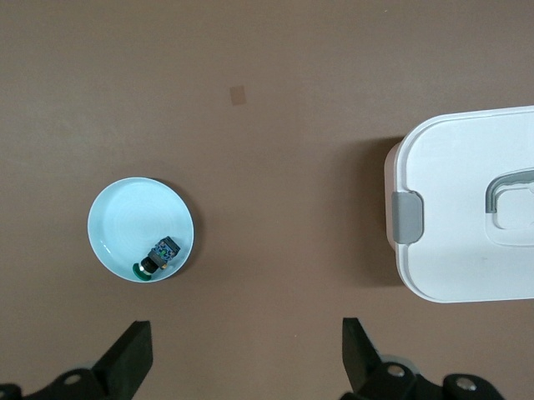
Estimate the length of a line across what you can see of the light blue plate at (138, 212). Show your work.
Actual span ≈ 18.2 cm
Edges: (88, 230), (193, 230)
Apparent span = 193 - 88 = 105 px
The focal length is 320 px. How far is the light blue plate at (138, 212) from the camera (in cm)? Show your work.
Distance = focal length × actual span / apparent span = 320 × 18.2 / 105 = 55.5 cm
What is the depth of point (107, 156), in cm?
55.4
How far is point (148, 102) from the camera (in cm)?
53.8
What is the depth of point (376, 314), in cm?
57.3
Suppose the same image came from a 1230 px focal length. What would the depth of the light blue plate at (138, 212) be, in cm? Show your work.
Distance = focal length × actual span / apparent span = 1230 × 18.2 / 105 = 213.2 cm
